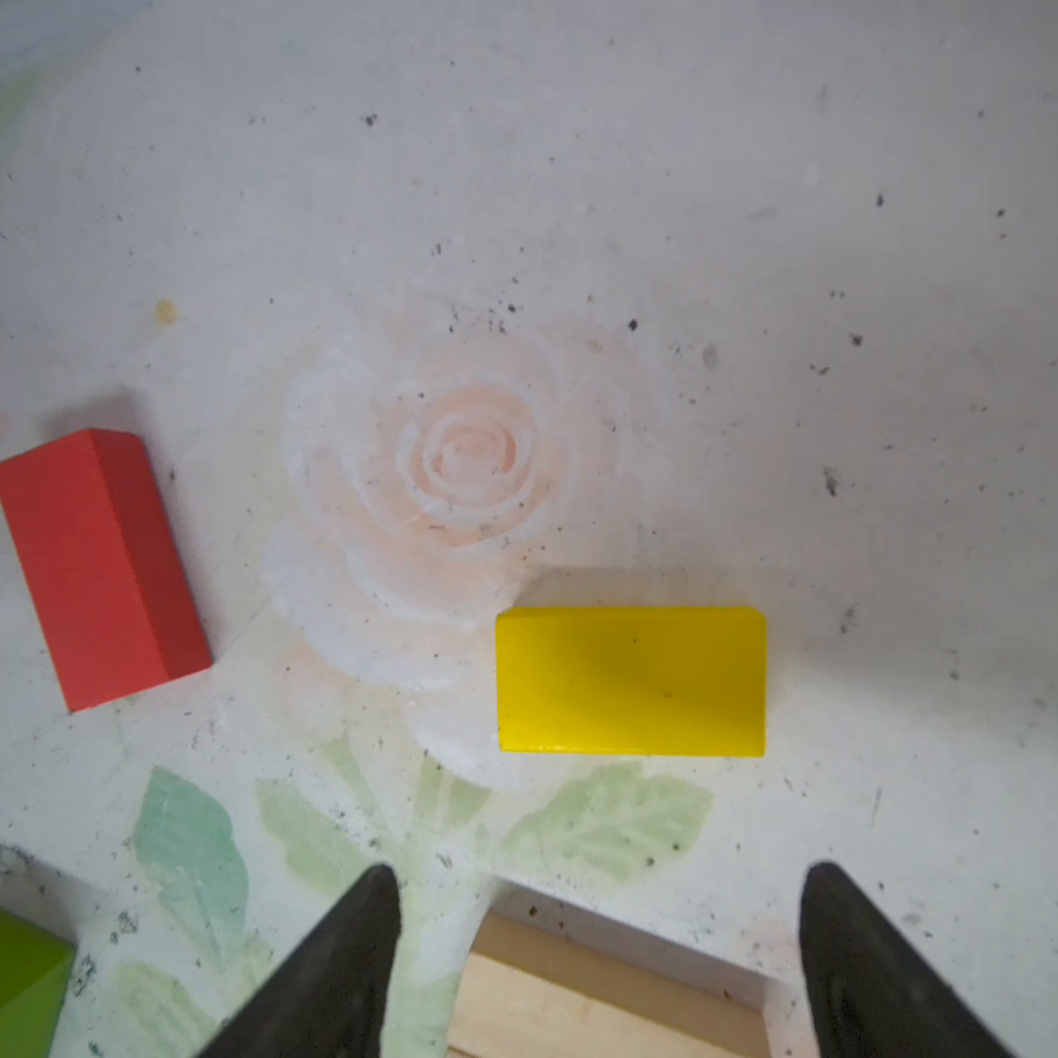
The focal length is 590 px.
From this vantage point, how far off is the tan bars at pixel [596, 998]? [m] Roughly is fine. 0.14m
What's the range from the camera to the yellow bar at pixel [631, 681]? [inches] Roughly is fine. 5in
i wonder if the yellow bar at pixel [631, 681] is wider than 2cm yes
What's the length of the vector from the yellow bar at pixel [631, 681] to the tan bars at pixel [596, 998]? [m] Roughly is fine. 0.07m
